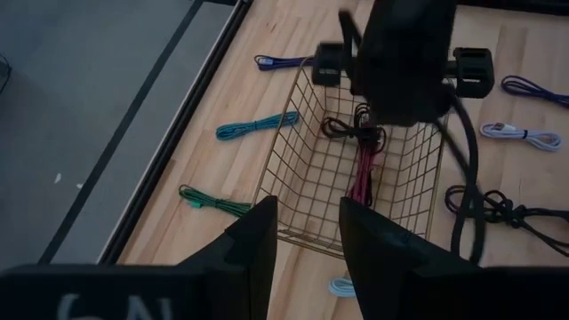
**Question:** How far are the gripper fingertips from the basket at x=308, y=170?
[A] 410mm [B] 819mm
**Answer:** A

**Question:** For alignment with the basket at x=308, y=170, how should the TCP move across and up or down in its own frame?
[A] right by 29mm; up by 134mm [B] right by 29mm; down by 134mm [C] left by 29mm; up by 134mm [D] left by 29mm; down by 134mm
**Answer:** B

